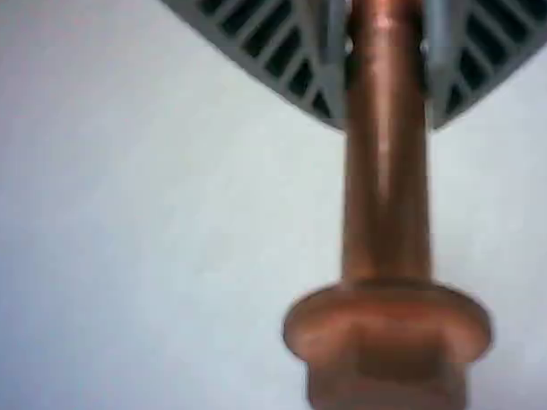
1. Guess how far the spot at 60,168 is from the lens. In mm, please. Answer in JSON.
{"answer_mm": 175}
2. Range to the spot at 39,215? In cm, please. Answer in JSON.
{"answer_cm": 18.7}
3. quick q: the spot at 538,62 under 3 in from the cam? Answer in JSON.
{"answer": false}
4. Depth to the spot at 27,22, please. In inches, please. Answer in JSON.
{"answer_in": 5.9}
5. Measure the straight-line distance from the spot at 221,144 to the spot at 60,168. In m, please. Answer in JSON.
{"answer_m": 0.071}
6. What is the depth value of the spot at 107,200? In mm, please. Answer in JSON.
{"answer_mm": 181}
